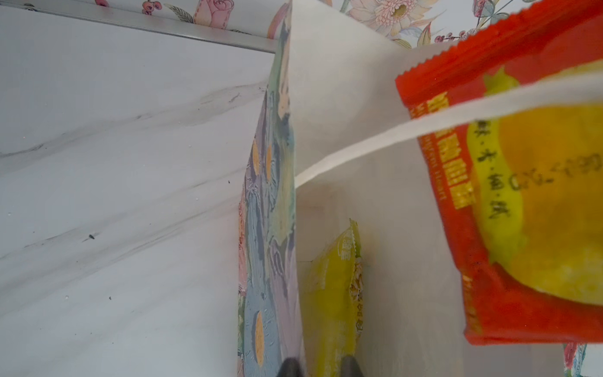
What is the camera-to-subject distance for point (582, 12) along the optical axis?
0.235 ft

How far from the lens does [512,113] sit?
76 millimetres

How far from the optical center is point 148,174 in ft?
1.15

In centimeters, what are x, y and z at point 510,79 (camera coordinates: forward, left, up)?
(8.1, -6.0, 2.9)

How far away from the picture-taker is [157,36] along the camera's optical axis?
0.42 metres

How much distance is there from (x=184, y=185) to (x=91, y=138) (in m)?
0.11

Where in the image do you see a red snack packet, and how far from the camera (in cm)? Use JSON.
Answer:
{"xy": [583, 182], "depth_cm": 6.7}

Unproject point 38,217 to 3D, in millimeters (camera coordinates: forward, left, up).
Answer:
(308, 260, -29)

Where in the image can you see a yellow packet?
(334, 307)

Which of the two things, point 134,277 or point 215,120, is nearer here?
point 134,277

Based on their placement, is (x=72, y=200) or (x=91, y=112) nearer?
(x=72, y=200)

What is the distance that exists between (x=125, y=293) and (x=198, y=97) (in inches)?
9.28

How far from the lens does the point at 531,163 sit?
7.5 cm

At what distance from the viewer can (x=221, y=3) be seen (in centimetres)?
44.2

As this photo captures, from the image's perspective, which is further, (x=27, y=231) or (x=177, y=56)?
(x=177, y=56)

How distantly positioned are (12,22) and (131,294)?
32.7 cm

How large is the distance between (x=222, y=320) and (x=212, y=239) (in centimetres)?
8.5

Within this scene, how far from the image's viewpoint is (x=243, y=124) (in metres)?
0.40

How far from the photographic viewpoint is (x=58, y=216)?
1.026ft
